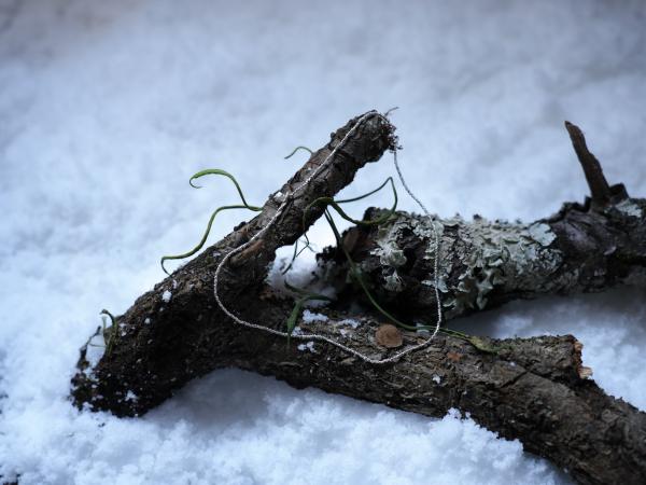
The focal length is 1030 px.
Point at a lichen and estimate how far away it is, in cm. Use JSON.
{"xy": [473, 258], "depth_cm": 58.5}
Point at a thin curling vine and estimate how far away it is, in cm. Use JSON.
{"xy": [389, 315], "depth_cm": 57.2}
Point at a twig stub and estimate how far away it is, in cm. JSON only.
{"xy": [589, 166], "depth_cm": 60.0}
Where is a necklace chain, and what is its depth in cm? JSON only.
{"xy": [276, 219], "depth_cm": 55.9}
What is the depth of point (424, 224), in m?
0.589
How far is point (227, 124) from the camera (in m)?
0.726
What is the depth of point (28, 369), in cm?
59.4
